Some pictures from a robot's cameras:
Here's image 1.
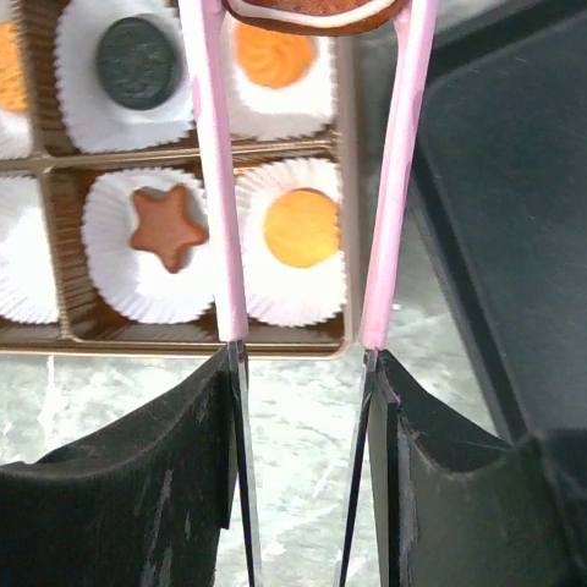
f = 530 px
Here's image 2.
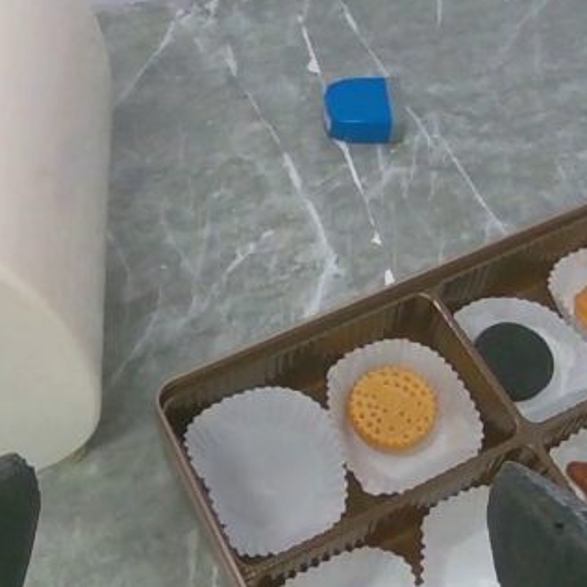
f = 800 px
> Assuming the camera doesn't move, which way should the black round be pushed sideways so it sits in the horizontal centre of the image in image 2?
Left
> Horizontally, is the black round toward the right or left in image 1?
Left
